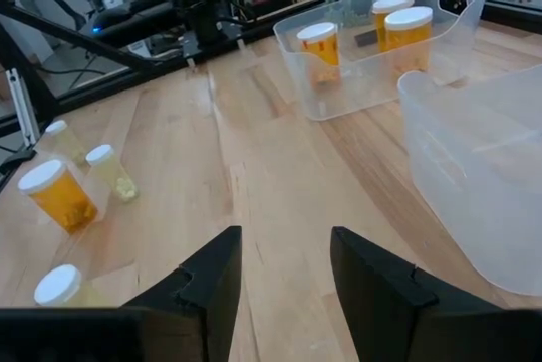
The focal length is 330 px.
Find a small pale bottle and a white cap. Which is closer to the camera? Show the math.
Small pale bottle: pixel (102, 159), depth ≈ 32.0 cm
White cap: pixel (57, 287), depth ≈ 19.3 cm
Compare the depths: 19.3 < 32.0
Answer: white cap
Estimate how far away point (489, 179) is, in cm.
14.6
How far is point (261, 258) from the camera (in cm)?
24.3
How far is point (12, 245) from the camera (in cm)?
35.8
